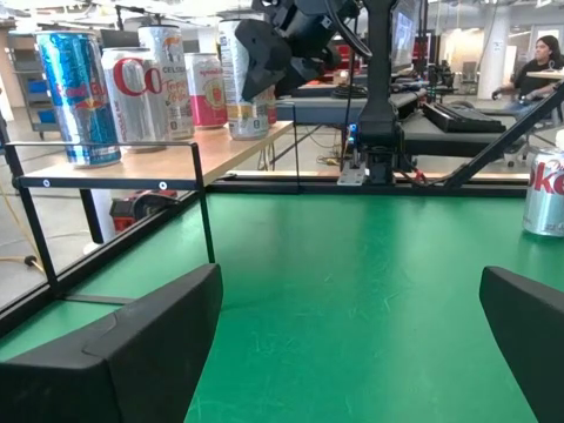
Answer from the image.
Operator: Distance from camera: which is greater, the spot at <338, 335> or the spot at <322, 233>?
Robot: the spot at <322, 233>
Operator: Compute the depth of the spot at <8, 286> in camera coordinates.
Robot: approx. 213 cm
Operator: Distance from the spot at <228, 147> to the spot at <322, 233>?
Robot: approx. 19 cm
